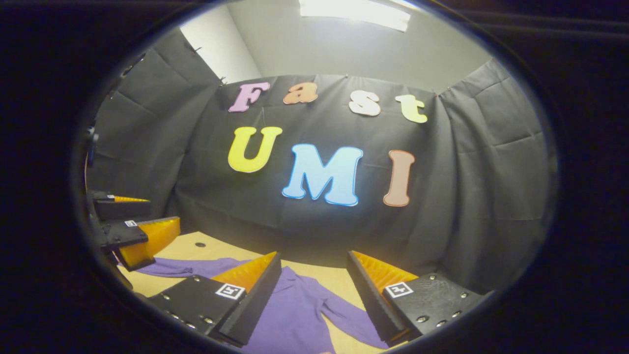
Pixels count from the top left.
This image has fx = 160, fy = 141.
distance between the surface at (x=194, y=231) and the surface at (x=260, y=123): 86.7 cm
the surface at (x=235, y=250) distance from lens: 60.9 cm
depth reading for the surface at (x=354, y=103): 81.2 cm
